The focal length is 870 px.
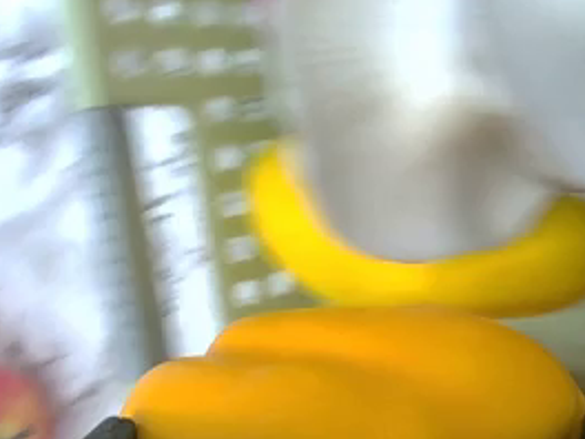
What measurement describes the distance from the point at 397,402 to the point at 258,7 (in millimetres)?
203

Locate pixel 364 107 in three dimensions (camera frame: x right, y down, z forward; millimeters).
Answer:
(14, -21, 171)

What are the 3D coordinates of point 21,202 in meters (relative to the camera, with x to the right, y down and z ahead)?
(-0.124, -0.006, 0.426)

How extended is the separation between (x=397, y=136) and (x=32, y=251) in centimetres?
29.2

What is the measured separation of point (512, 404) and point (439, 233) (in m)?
0.070

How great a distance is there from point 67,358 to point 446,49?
12.13 inches

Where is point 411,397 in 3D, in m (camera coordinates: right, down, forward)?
(0.017, 0.025, 0.119)

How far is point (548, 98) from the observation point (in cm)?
14.3

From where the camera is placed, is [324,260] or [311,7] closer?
[311,7]

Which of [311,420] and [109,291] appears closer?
[311,420]

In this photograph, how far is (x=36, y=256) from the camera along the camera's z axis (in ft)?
1.392

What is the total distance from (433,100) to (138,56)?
0.119 metres

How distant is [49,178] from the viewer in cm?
40.9

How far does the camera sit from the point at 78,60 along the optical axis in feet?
0.830

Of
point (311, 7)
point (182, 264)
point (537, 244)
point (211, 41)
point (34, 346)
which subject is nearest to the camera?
point (311, 7)

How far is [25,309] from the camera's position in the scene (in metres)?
0.438

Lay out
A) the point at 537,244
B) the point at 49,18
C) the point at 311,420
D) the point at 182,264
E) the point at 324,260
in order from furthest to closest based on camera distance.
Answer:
the point at 49,18 > the point at 182,264 > the point at 324,260 > the point at 537,244 > the point at 311,420

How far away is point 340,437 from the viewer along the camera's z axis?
11.3 centimetres

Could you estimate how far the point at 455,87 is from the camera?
0.166m

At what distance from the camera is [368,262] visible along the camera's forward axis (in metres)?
0.236

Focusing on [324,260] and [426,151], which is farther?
[324,260]

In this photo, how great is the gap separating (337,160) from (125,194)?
0.098 m

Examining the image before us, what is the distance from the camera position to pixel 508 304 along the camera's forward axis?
22.0 cm
